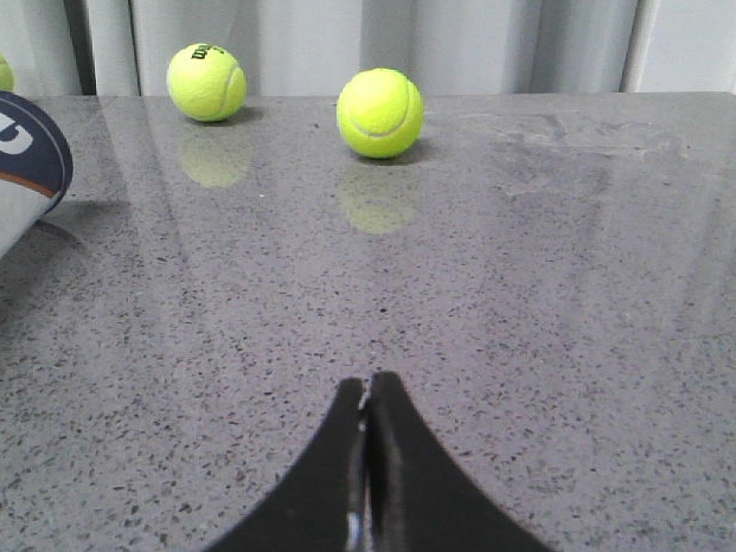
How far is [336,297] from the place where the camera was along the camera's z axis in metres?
0.283

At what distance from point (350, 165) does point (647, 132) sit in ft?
0.943

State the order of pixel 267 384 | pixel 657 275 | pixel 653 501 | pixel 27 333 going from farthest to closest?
pixel 657 275 > pixel 27 333 > pixel 267 384 > pixel 653 501

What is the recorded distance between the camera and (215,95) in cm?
50.9

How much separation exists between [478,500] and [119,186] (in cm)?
38.4

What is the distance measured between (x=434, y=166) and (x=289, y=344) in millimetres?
243

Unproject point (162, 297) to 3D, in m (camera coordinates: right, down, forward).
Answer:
(-0.098, 0.010, 0.281)

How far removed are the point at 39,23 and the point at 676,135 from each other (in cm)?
61.8

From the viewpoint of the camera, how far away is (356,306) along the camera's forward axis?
27.7cm

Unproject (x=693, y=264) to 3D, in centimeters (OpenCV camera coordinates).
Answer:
(17.7, -0.6, 32.0)

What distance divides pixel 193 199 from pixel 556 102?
42.1 cm

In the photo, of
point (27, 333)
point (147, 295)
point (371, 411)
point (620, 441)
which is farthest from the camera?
point (147, 295)

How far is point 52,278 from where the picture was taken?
0.295m

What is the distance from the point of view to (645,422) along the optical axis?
0.216 m

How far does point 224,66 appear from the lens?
1.667 ft

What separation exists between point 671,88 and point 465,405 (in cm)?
60.2

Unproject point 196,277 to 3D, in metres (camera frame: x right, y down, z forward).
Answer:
(-0.087, 0.001, 0.297)

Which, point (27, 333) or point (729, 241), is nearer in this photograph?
point (27, 333)

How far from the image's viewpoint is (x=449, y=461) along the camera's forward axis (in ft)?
0.271

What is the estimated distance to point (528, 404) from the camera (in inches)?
8.76

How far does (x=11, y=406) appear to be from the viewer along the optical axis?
0.710ft

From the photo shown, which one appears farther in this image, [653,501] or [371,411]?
[653,501]
